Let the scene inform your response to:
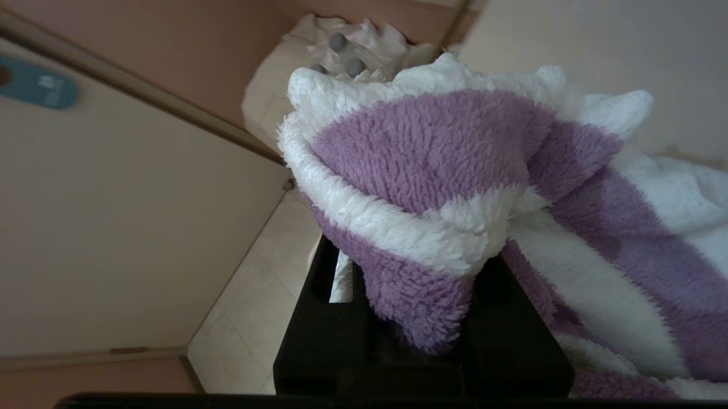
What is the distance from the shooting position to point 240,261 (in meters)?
1.585

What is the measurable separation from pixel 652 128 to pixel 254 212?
1.413 m

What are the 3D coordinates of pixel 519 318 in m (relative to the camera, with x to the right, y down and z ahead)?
(0.034, 0.024, 0.081)

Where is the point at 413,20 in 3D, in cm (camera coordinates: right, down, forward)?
(10.6, -40.3, 78.3)

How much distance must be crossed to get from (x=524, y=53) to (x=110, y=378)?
1710 mm

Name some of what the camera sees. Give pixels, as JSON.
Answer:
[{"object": "towel", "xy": [432, 171]}]

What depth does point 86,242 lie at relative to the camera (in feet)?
3.812

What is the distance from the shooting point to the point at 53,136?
3.200ft

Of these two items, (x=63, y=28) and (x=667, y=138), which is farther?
(x=63, y=28)

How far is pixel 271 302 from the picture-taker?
4.839ft

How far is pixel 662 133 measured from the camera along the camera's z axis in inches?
9.13

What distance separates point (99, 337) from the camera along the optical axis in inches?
53.72

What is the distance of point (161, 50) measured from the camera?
102.9 centimetres

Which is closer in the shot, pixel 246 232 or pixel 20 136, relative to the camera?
pixel 20 136

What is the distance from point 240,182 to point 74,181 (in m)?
0.499

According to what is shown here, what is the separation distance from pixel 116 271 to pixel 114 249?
9.5cm

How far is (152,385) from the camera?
1.448 metres
